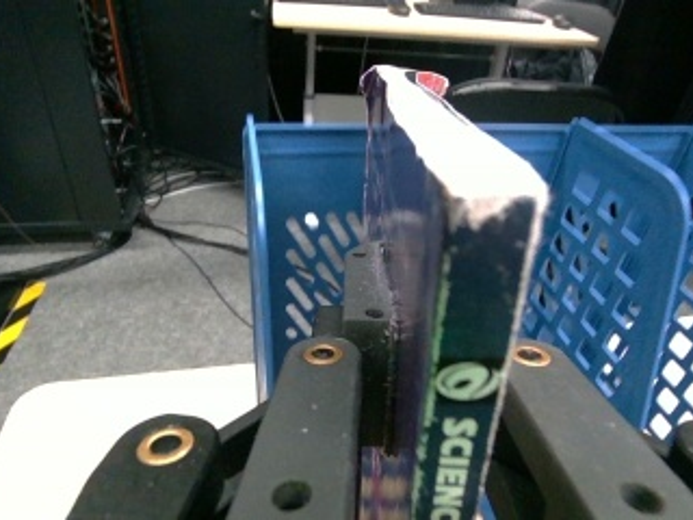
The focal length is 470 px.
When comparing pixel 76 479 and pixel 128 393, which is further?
pixel 128 393

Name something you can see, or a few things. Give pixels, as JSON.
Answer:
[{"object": "magazine", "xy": [466, 358]}]

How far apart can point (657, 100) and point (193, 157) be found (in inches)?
62.15

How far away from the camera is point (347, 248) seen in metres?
0.253

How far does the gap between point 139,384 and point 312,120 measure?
1.426 meters

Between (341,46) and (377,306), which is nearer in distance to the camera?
(377,306)

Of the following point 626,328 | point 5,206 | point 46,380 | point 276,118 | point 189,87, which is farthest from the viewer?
point 276,118

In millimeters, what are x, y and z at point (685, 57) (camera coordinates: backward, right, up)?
(-1161, 865, 517)

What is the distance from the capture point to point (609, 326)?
22.2 cm

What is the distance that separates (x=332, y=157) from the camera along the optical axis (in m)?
0.223

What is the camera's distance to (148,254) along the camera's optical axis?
153.8 centimetres

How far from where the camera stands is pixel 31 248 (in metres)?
1.507

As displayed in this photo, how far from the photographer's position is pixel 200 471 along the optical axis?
0.056 m

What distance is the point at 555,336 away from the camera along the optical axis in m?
0.263

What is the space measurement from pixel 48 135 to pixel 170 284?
1.723 feet

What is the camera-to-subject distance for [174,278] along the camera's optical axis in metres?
1.455

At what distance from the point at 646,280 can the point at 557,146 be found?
0.084 metres

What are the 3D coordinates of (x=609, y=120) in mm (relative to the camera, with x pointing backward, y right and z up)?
(-858, 492, 261)
